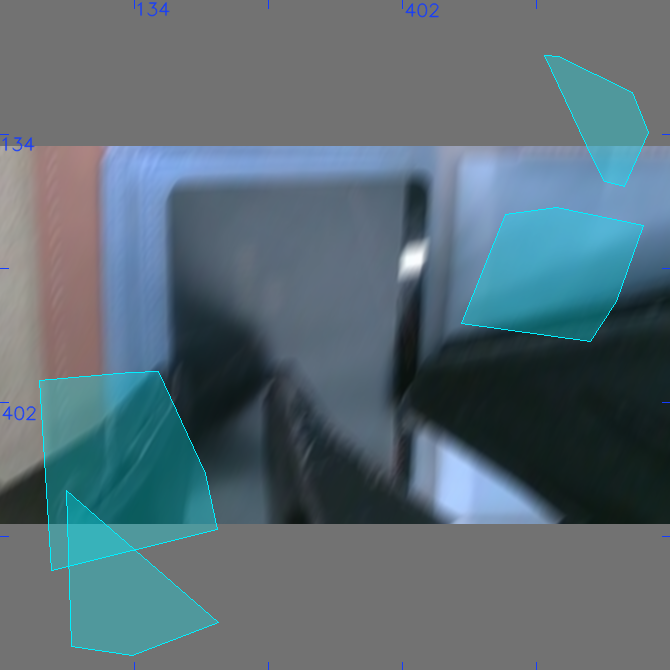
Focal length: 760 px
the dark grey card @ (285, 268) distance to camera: 16.0cm
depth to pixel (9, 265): 14.5cm
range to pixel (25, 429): 15.7cm
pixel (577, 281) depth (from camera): 17.7cm
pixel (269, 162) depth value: 15.3cm
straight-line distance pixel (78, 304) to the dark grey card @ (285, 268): 4.3cm
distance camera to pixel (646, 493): 14.6cm
